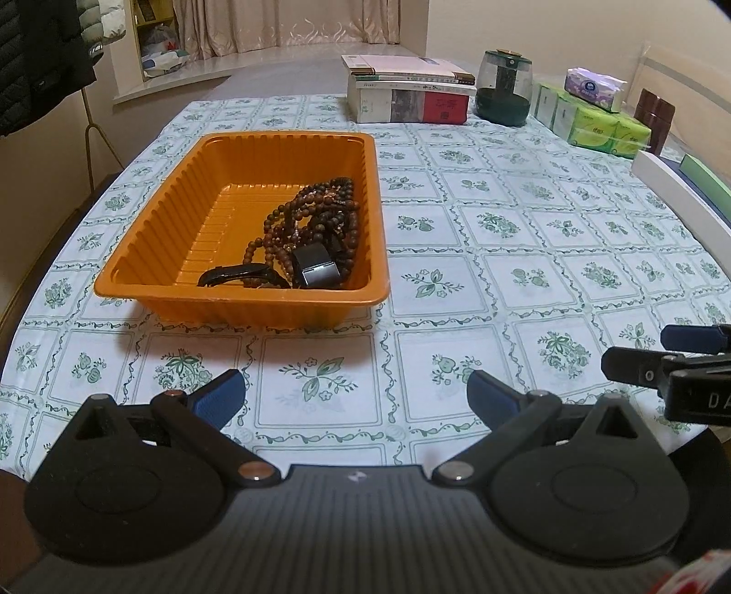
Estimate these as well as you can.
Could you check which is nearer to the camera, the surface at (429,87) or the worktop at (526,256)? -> The worktop at (526,256).
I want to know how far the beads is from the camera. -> Around 284 mm.
